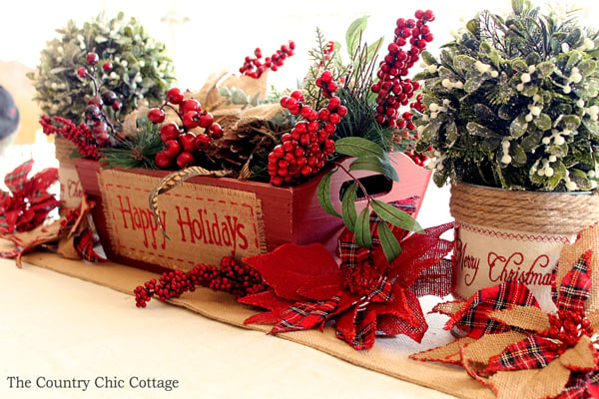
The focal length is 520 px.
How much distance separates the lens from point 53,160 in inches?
66.9

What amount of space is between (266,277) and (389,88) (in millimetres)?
277

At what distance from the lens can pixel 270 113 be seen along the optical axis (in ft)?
2.28

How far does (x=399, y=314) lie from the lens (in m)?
0.56

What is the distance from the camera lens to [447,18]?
1.67 meters

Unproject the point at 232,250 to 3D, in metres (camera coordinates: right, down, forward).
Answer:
(-0.09, 0.07, 0.70)

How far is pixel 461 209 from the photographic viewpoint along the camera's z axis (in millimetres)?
571

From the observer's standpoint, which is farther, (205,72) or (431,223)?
(205,72)

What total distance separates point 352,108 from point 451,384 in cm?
34

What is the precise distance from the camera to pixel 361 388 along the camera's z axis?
484 millimetres

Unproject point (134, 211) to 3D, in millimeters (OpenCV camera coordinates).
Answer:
(-260, 20, 819)

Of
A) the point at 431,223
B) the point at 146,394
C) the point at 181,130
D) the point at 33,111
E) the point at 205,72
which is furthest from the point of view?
the point at 205,72

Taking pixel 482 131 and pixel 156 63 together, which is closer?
pixel 482 131

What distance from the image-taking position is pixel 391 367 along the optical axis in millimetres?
514

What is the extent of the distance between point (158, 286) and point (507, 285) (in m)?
0.43

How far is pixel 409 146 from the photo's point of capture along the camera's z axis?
720 millimetres

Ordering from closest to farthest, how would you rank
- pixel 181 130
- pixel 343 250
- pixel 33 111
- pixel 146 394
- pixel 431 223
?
pixel 146 394
pixel 343 250
pixel 181 130
pixel 431 223
pixel 33 111

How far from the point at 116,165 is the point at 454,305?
543mm

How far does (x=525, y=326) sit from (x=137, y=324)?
44 cm

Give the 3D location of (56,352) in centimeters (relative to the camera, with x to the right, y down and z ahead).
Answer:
(-26, 17, 57)

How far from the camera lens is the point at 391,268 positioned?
61cm

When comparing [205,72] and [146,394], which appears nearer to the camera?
[146,394]

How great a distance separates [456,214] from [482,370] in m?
0.17
